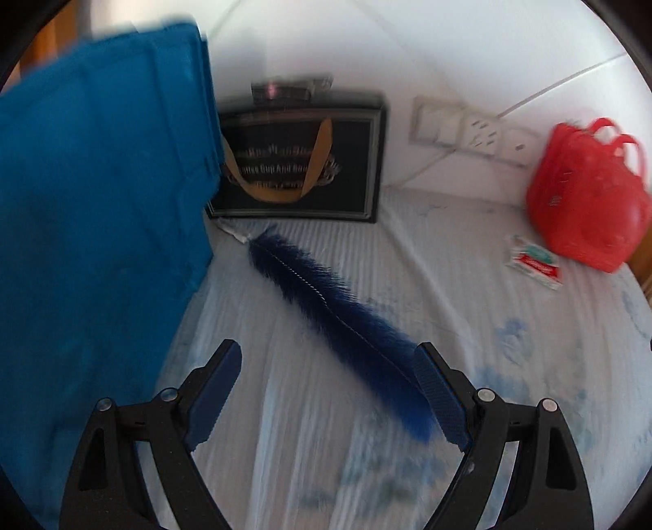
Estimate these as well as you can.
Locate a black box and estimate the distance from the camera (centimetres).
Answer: (302, 163), 25.4 cm
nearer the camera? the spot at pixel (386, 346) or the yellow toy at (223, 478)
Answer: I don't see the yellow toy anywhere in the frame.
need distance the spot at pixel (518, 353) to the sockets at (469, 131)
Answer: Roughly 30.5 cm.
